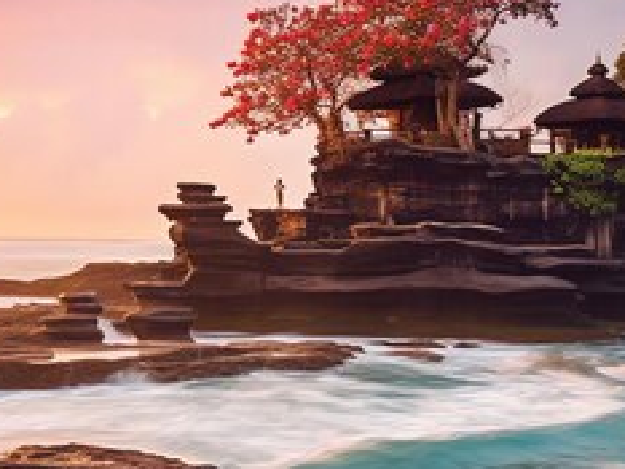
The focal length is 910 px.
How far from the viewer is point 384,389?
15.9 m

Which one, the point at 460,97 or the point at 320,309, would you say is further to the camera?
the point at 460,97

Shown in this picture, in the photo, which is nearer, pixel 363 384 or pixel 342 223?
pixel 363 384

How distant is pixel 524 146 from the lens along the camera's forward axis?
3199 cm

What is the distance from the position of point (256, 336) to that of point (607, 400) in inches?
400

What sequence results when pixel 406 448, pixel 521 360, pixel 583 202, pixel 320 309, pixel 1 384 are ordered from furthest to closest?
pixel 583 202 → pixel 320 309 → pixel 521 360 → pixel 1 384 → pixel 406 448

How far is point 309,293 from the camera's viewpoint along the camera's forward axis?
23435 millimetres

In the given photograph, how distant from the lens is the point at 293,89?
1341 inches

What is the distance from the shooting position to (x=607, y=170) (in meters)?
28.9

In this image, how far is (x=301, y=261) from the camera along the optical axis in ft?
77.8

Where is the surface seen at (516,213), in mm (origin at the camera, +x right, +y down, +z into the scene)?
(5973, -608, 28261)

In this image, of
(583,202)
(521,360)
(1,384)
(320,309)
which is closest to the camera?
(1,384)

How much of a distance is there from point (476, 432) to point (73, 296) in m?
10.4

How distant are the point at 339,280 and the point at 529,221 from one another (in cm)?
775

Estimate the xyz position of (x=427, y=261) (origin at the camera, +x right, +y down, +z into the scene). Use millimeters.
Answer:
(2859, 703, 23758)

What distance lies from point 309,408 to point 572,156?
1748cm

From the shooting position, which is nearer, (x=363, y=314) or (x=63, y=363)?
(x=63, y=363)

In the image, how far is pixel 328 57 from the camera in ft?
108

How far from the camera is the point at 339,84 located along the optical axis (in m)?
34.4

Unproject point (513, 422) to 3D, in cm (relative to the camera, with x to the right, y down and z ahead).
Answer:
(287, 273, 1360)

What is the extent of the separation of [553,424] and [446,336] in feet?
32.6

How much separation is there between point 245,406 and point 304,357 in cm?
348

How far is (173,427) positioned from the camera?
1236cm
